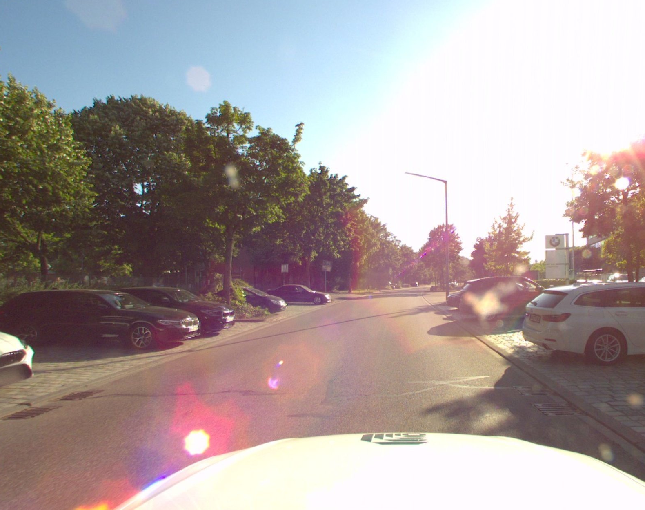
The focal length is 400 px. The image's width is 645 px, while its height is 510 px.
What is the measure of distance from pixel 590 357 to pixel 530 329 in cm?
116

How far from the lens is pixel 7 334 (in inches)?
287

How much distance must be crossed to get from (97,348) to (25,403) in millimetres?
4871

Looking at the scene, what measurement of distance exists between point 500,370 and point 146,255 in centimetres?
2354

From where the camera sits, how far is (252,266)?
230ft

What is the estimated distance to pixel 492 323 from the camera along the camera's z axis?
12984 mm

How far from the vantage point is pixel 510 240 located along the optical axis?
35615 millimetres

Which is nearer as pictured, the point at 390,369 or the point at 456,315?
the point at 390,369

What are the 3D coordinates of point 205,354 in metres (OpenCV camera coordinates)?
(-2.77, 2.43, 10.18)

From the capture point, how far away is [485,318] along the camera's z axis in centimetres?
1391

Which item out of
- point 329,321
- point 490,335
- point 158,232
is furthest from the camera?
point 158,232

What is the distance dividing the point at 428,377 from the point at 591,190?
15176mm

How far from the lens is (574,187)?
17.5 m

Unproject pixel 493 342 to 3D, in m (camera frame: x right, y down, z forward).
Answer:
(4.21, 2.12, 9.03)

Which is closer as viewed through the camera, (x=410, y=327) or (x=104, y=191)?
(x=410, y=327)

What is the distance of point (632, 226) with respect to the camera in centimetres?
1525

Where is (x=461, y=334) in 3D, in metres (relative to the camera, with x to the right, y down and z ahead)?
(4.05, 2.26, 10.80)

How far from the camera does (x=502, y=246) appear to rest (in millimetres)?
36672

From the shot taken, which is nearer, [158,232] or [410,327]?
[410,327]

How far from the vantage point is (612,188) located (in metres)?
16.7

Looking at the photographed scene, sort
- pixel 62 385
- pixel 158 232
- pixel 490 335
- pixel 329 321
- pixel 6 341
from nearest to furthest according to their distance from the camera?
pixel 6 341 < pixel 62 385 < pixel 490 335 < pixel 329 321 < pixel 158 232

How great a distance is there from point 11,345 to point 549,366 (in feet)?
28.3

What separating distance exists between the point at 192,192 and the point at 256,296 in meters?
6.96
